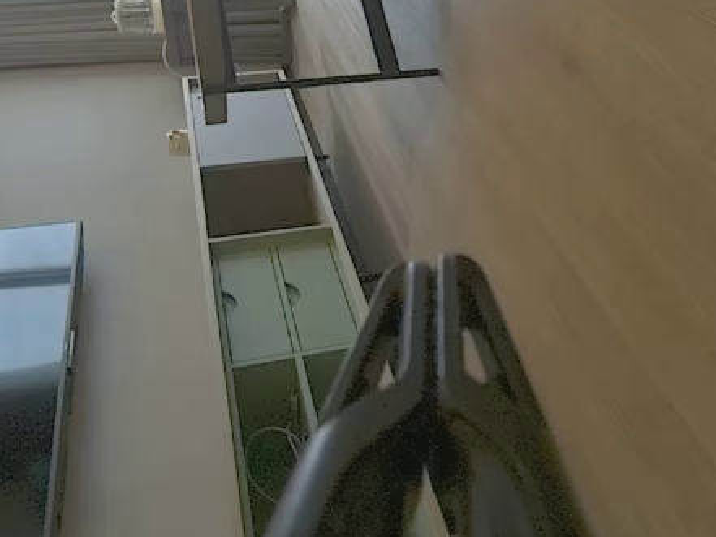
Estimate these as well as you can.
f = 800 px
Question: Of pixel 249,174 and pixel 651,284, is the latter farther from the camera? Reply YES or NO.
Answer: NO

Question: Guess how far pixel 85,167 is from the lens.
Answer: It's roughly 9.5 feet from the lens.

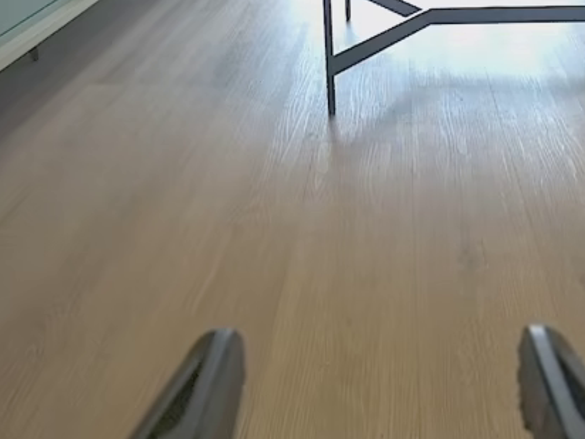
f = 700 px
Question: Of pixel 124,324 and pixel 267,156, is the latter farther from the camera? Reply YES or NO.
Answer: YES

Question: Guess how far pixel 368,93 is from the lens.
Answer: It's roughly 5.1 feet from the lens.

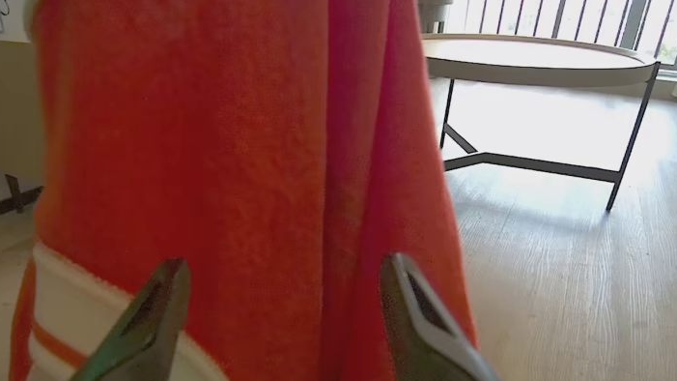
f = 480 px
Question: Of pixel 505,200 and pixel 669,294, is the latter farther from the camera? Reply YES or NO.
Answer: NO

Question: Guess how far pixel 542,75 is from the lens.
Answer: It's roughly 3.7 feet from the lens.

